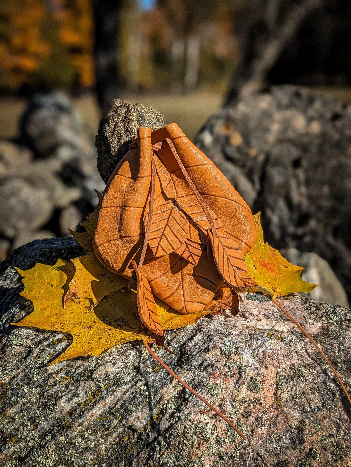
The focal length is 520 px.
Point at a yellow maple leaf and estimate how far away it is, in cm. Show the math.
Pixel: (88, 315)
Endpoints: (21, 293), (195, 321)
Span in the image = √((195 − 21)² + (321 − 293)²) = 176 px
Actual span ≈ 11.9 cm
Depth = focal length × actual span / span in the image = 520 × 11.9 / 176 = 35.2 cm
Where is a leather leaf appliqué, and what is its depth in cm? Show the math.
Pixel: (147, 303)
Endpoints: (134, 261), (155, 333)
Span in the image = √((155 − 134)² + (333 − 261)²) = 75 px
Actual span ≈ 4.8 cm
Depth = focal length × actual span / span in the image = 520 × 4.8 / 75 = 33.3 cm
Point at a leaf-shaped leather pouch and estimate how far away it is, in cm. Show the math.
Pixel: (173, 222)
Endpoints: (138, 130), (205, 304)
Span in the image = √((205 − 138)² + (304 − 130)²) = 186 px
Actual span ≈ 12.7 cm
Depth = focal length × actual span / span in the image = 520 × 12.7 / 186 = 35.5 cm
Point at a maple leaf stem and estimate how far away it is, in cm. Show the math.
Pixel: (193, 391)
Endpoints: (144, 343), (246, 439)
Span in the image = √((246 − 144)² + (439 − 343)²) = 140 px
Actual span ≈ 8.4 cm
Depth = focal length × actual span / span in the image = 520 × 8.4 / 140 = 31.2 cm
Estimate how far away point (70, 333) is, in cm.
34.3
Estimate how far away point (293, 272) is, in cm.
39.3
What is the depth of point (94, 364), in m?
0.338
